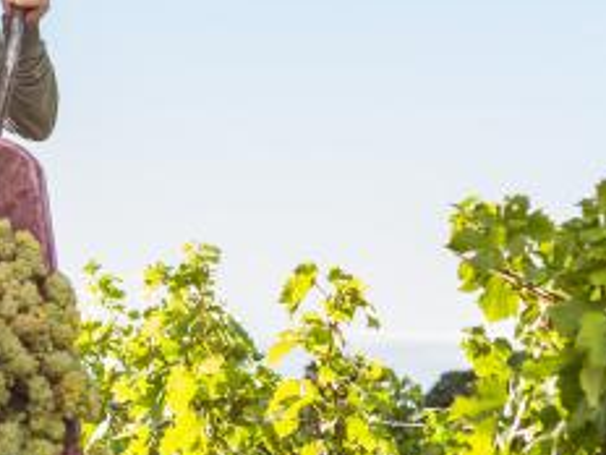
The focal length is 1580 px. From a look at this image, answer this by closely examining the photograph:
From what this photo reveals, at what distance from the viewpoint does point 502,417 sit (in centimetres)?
261

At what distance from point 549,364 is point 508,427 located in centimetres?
59

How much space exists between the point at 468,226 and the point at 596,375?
0.56m

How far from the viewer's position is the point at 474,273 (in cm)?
242

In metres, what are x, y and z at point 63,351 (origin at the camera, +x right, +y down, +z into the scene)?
(-0.42, 0.22, 2.80)

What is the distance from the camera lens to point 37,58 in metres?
3.72

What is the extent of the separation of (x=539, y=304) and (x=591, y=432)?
0.28 meters

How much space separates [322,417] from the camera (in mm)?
3881

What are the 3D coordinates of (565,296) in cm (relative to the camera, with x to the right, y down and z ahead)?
(38, 10, 228)

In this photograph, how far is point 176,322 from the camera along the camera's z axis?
492cm

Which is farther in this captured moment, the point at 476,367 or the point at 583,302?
the point at 476,367

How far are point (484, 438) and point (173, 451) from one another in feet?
5.74

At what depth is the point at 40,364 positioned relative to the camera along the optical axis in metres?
2.76

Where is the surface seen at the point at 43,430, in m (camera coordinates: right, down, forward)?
(-0.44, 0.34, 2.64)

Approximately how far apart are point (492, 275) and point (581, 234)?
0.29 meters

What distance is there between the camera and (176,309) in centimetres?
497

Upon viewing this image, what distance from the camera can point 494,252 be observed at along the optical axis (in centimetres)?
223

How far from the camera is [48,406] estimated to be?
8.74ft

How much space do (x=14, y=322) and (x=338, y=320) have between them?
145 cm
